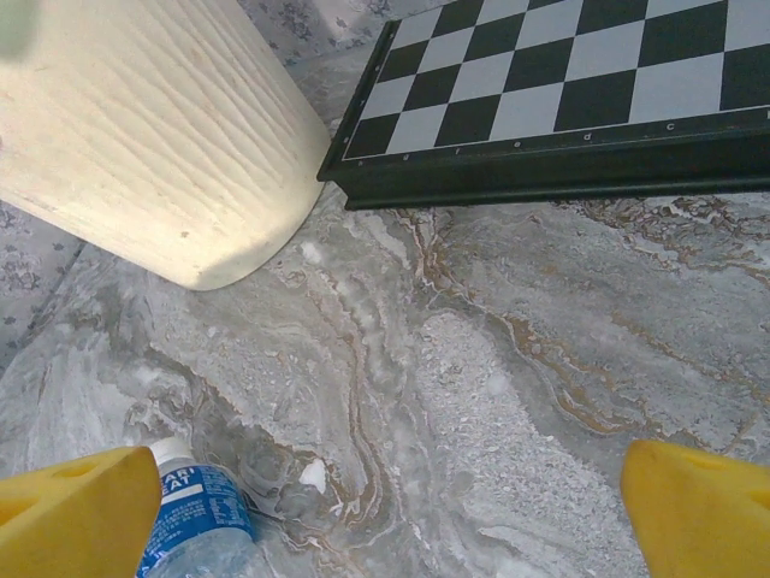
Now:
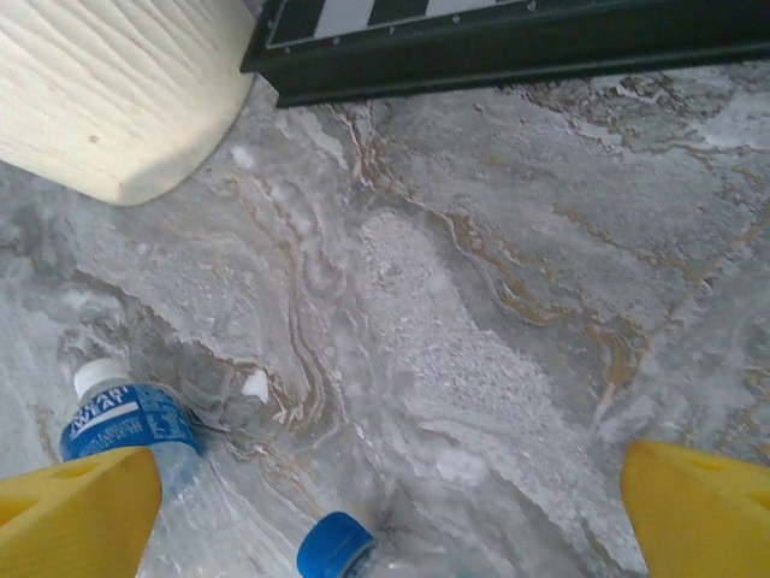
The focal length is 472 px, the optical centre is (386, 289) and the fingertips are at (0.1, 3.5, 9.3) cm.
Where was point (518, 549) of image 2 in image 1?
out of view
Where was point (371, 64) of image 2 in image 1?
[436, 178]
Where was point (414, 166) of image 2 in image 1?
[474, 271]
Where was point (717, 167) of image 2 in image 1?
out of view
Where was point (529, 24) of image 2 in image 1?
[586, 151]
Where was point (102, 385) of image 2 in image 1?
[171, 465]
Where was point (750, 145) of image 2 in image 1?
out of view
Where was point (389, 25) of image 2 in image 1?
[454, 146]
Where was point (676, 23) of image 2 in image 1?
[725, 156]
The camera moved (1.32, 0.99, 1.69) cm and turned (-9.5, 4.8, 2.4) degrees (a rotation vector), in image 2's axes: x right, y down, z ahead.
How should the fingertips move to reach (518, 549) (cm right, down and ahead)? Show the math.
Match in image 1: out of view, so can't triangulate
Estimated depth ≈ 19.6 cm
Right of the camera ≈ 5.6 cm
Down from the camera ≈ 10.9 cm
Offset = (right, down, depth) - fingertips = (5.6, 10.9, 19.6) - (0.1, 3.5, 9.3) = (5.5, 7.4, 10.3) cm
Between the fingers? no
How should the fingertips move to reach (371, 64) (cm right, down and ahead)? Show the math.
Match in image 1: (436, 178)
Lens distortion: small
With the camera's turn undone = (436, 178) rotated by (9.5, -4.8, -2.4) degrees = (391, 91)
Parallax in y = 91 - 64 = 27 px
Pixels from centre = 91 - 289 = -198 px
Depth = (focal length × move down - pixels from centre × move ahead) / parallax = (472 × 0.99 - (-198) × 1.69) / 27 = (467.28 - (-334.62)) / 27 = 801.9 / 27 = 29.7 cm
Right of the camera ≈ -1.0 cm
Down from the camera ≈ -14.3 cm
Offset = (right, down, depth) - fingertips = (-1.0, -14.3, 29.7) - (0.1, 3.5, 9.3) = (-1.1, -17.8, 20.4) cm
Between the fingers? no
